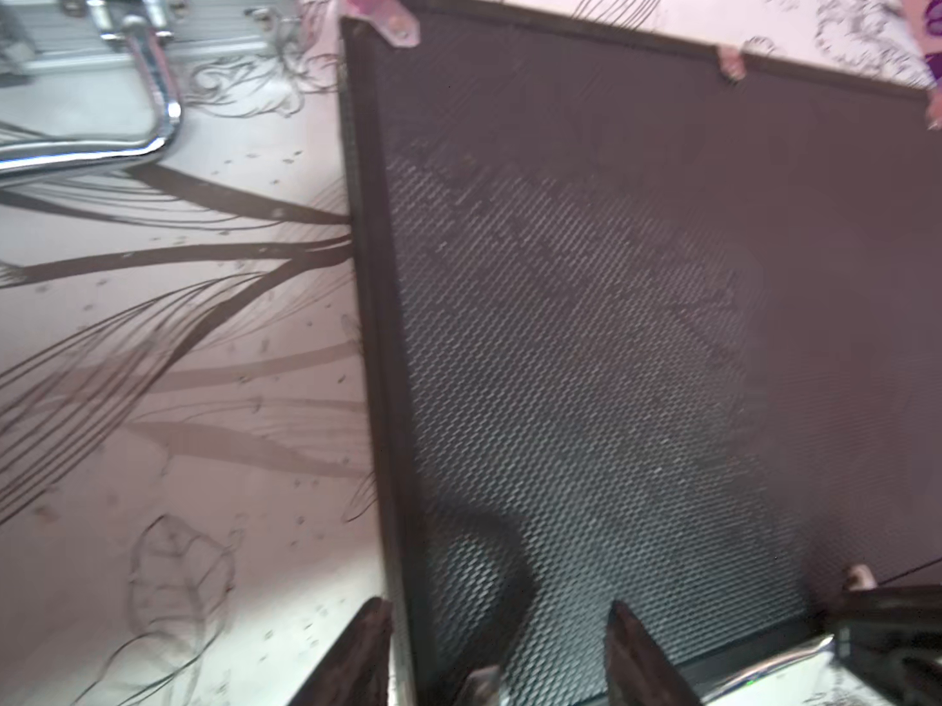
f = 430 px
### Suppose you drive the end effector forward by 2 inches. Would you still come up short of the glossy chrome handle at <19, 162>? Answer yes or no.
Yes

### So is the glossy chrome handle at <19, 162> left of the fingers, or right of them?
left

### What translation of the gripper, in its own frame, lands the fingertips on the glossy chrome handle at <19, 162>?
6.1 inches to the left; 3.3 inches up; 3.6 inches forward

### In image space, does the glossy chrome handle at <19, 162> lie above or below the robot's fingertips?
Above

